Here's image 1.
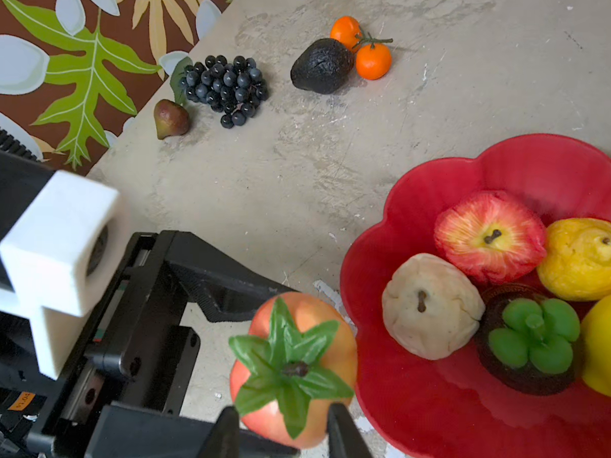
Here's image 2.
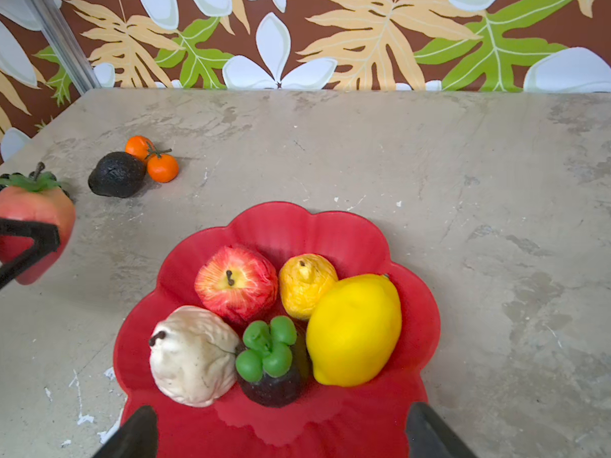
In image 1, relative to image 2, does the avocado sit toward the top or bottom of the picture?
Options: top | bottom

top

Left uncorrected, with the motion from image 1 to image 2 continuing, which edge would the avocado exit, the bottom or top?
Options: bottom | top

bottom

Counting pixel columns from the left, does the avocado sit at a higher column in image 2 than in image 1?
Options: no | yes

no

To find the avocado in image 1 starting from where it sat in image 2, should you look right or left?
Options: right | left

right

